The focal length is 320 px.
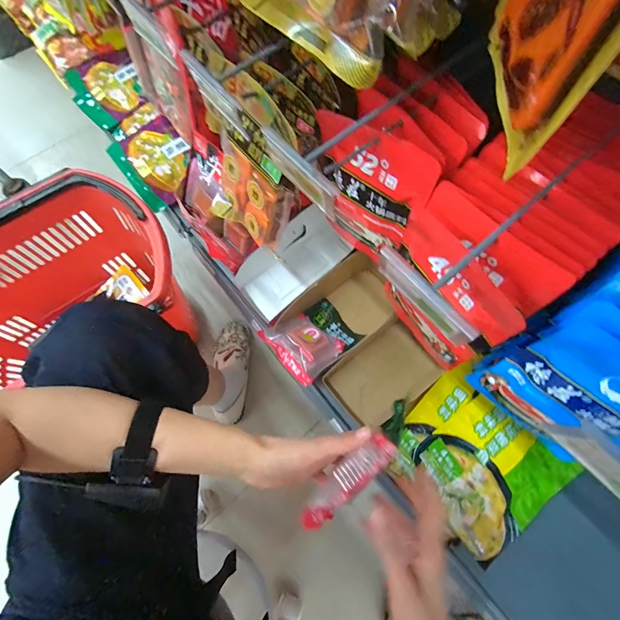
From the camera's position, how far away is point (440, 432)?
0.526 metres

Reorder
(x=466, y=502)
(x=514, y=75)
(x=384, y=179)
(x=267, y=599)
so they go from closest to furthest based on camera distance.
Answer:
1. (x=514, y=75)
2. (x=384, y=179)
3. (x=466, y=502)
4. (x=267, y=599)

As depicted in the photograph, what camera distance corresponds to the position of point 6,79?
1.073 meters

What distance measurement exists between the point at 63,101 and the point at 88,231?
0.995m

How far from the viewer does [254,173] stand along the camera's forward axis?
0.441 metres

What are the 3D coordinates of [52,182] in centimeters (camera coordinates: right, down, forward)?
(-42.0, -20.8, 52.9)

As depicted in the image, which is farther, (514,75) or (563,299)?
(563,299)

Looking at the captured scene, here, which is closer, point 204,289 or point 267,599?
point 267,599

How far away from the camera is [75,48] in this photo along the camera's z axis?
30.50 inches

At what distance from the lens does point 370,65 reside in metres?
0.270

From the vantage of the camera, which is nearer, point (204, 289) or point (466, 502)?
point (466, 502)

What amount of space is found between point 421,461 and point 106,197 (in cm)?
70.0

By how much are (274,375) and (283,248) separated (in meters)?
0.288

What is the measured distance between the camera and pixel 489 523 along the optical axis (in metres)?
0.499

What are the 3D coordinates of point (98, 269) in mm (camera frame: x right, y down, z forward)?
(-446, -85, 682)

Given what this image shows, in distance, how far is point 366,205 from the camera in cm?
42.9

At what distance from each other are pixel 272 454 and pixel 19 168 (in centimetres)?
121.4

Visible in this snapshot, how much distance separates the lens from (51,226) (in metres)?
0.571

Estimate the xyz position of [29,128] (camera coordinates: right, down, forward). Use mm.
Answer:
(-1051, -682, 1215)

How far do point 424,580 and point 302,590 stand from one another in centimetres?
45.6

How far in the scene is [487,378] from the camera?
419mm

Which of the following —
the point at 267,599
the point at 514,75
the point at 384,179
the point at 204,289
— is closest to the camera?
the point at 514,75

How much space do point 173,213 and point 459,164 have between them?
60.3 centimetres
